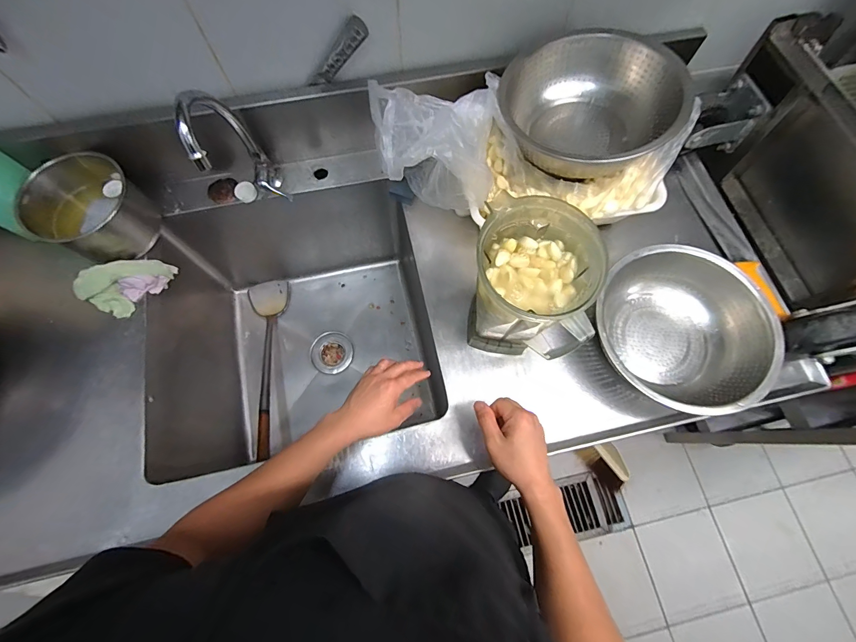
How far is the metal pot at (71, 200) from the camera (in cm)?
66.4
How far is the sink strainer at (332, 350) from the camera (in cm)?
102.7
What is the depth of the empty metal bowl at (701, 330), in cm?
62.7
